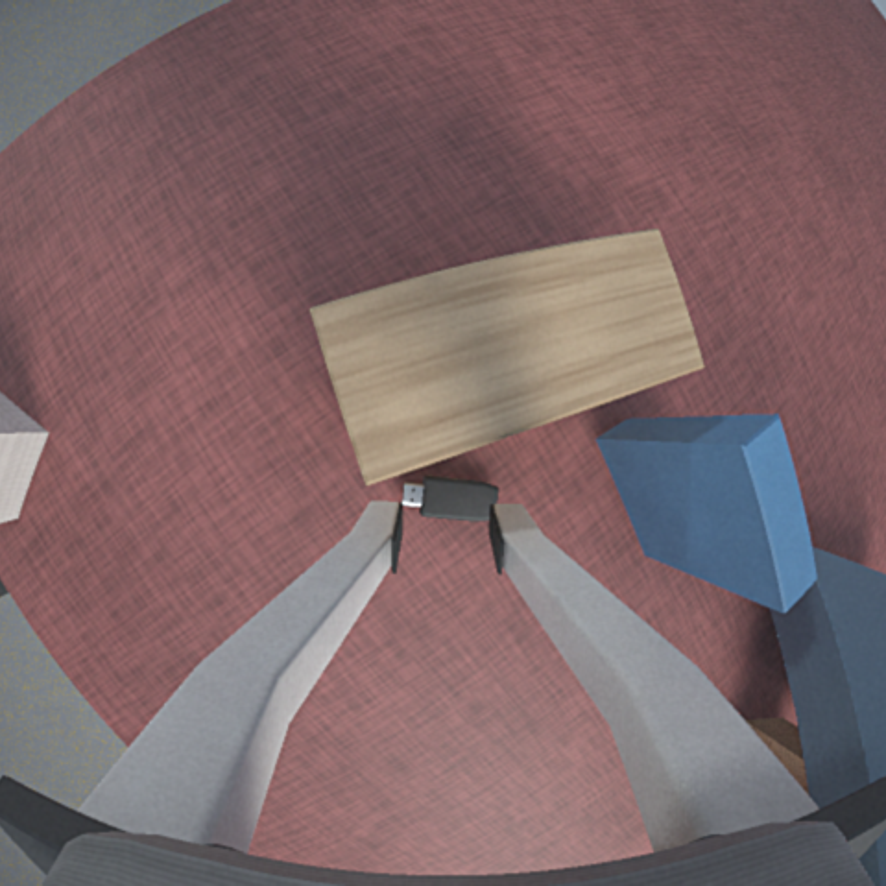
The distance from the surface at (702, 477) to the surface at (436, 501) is 9.0 cm.
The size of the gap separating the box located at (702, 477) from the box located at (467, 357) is 2.0 cm.
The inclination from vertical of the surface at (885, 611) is 44 degrees.
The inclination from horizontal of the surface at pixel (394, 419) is 0 degrees.
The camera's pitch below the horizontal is 79 degrees.
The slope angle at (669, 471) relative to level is 90 degrees.
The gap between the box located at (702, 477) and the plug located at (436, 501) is 4.6 cm.
